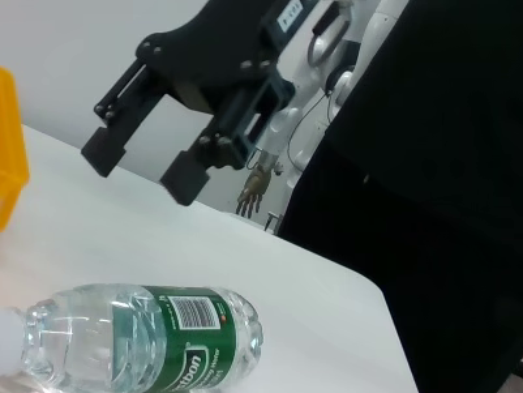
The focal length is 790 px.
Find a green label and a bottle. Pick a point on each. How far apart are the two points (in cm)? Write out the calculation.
Green label: at (200, 327), depth ≈ 43.5 cm
Bottle: at (95, 340), depth ≈ 40.0 cm
Gap in the image plane ≈ 5.4 cm
Depth gap = 43.5 - 40.0 = 3.5 cm
Straight-line distance = √(gap in the image plane² + depth gap²) = √(5.4² + 3.5²) = 6.4 cm
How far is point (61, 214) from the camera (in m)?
0.638
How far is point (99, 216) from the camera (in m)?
0.667
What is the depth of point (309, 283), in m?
0.720
